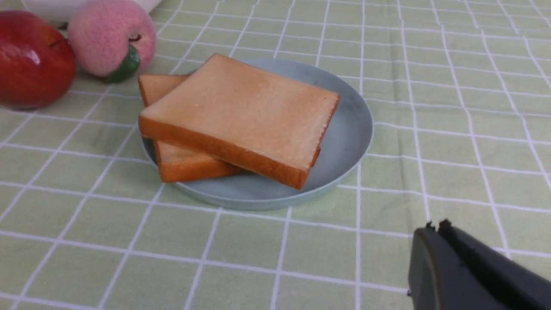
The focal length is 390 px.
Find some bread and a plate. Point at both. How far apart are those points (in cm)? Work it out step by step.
Bread: pixel (249, 116), depth ≈ 28.3 cm
Plate: pixel (247, 192), depth ≈ 28.4 cm
Difference across the image ≈ 5.5 cm
Depth difference = 28.4 - 28.3 = 0.1 cm
Distance = √(difference across the image² + depth difference²) = √(5.5² + 0.1²) = 5.5 cm
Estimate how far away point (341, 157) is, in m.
0.31
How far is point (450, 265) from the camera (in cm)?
8.9
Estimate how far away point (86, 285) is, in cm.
23.3
